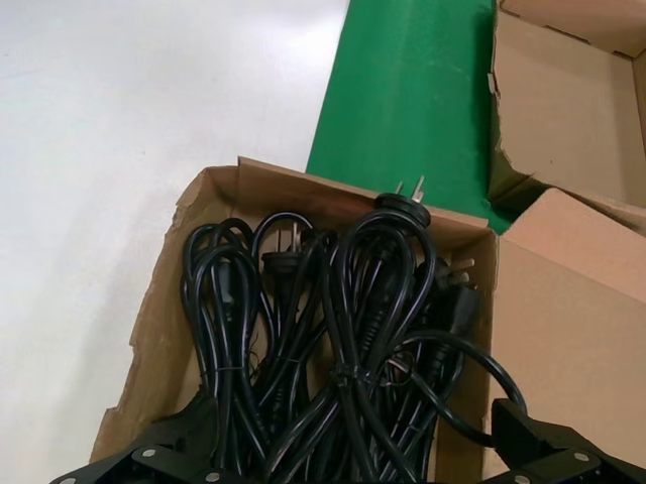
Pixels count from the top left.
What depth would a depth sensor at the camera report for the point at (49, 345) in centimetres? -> 24.9
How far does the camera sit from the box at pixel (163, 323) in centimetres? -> 24.0
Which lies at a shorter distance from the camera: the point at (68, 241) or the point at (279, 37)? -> point at (68, 241)
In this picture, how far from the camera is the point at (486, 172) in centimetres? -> 35.2
